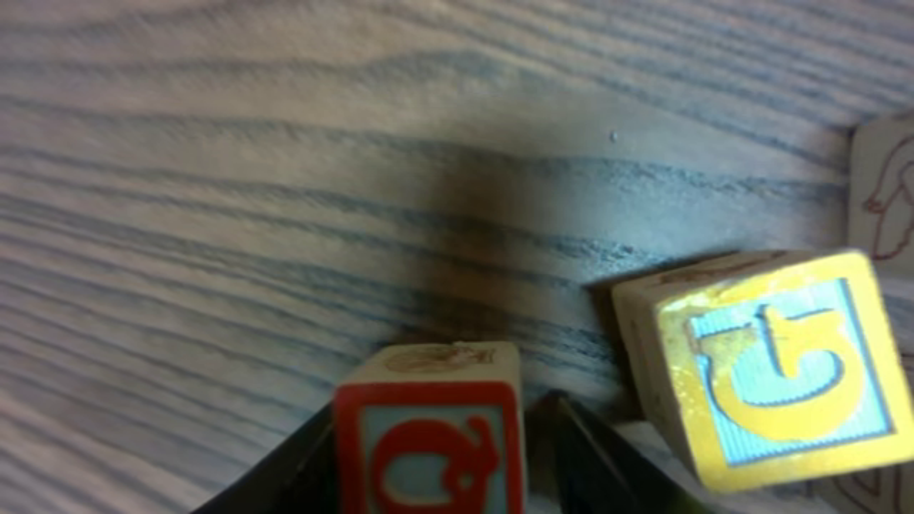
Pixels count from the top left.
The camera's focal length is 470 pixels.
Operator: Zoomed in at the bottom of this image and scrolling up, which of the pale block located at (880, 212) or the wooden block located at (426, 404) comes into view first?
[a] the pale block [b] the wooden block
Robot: [b]
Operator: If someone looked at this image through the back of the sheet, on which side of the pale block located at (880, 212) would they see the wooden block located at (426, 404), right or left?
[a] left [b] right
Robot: [b]
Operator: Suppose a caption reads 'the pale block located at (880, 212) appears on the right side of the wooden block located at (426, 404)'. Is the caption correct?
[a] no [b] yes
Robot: [b]
